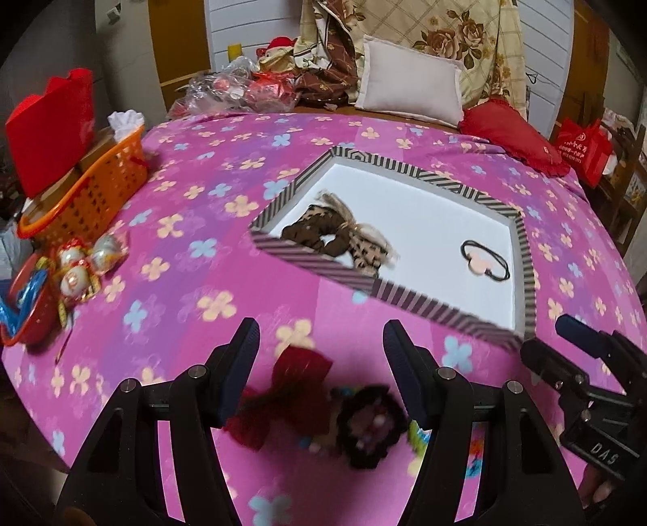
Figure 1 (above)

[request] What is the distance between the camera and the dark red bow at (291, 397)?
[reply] about 0.184 metres
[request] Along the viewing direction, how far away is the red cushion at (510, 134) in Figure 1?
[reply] about 0.531 metres
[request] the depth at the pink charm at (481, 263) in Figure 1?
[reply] about 0.265 metres
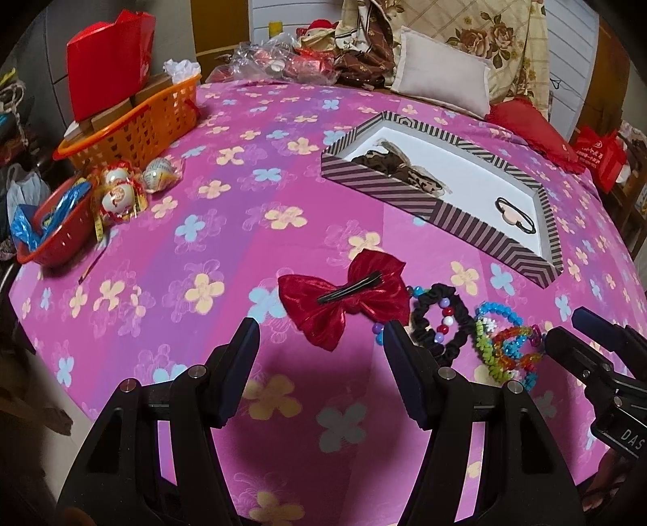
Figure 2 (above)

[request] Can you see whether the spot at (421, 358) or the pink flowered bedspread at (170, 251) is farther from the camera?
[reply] the pink flowered bedspread at (170, 251)
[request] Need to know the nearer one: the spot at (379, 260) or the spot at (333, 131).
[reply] the spot at (379, 260)
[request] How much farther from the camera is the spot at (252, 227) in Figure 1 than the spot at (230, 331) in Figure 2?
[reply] 0.072 metres
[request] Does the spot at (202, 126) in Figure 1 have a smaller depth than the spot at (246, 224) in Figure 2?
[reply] no
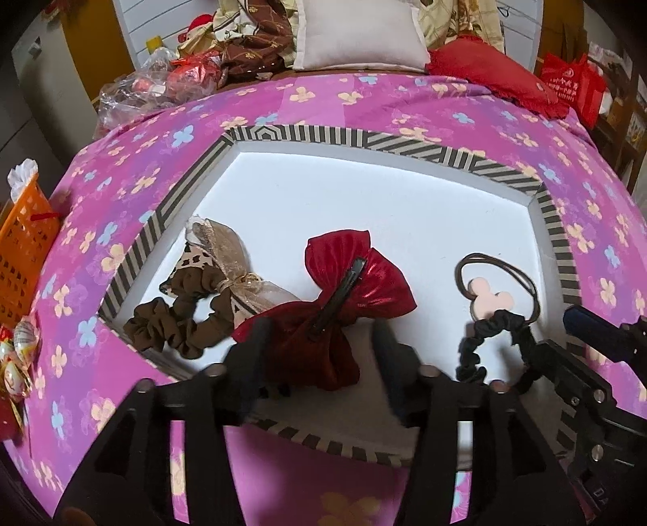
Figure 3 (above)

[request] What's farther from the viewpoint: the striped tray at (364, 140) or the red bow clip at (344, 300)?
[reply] the striped tray
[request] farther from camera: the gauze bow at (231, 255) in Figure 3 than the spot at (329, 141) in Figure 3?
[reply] no
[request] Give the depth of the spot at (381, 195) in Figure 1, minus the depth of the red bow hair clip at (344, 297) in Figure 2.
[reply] 0.162 metres
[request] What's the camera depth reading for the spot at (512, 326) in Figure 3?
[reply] about 0.117 metres
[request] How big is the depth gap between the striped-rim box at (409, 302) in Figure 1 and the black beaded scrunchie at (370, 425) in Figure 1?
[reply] about 0.052 metres
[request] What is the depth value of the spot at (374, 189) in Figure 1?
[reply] about 0.360 metres
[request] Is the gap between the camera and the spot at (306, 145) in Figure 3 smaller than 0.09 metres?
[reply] no
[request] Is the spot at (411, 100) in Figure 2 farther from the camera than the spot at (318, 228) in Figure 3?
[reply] yes
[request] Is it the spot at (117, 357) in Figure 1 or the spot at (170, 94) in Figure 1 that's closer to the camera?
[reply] the spot at (117, 357) in Figure 1
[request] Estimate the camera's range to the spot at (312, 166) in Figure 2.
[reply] about 0.323 metres
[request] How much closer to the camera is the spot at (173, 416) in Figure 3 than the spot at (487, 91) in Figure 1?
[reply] 0.601 metres
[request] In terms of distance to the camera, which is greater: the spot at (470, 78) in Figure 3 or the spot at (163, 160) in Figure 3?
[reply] the spot at (470, 78) in Figure 3
